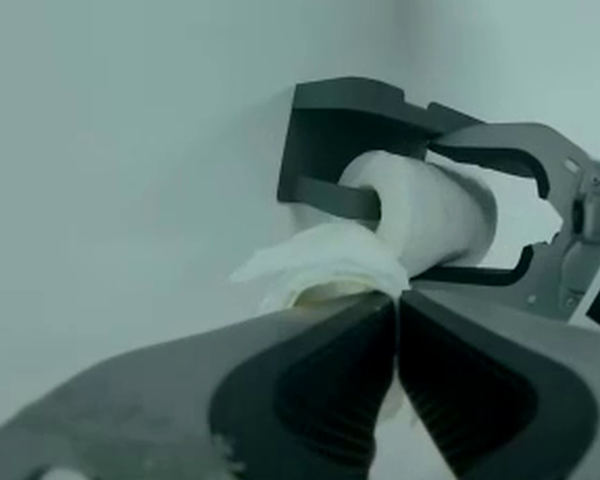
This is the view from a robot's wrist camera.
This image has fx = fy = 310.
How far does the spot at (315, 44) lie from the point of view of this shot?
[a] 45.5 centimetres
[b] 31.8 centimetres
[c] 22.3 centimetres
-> c
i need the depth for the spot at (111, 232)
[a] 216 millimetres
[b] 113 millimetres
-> a
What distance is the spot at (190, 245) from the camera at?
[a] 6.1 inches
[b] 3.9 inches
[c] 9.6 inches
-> c
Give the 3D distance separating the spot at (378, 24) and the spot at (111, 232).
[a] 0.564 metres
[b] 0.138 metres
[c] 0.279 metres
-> c
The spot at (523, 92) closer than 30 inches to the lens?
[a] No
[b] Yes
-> b
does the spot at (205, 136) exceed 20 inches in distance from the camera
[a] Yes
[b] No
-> b
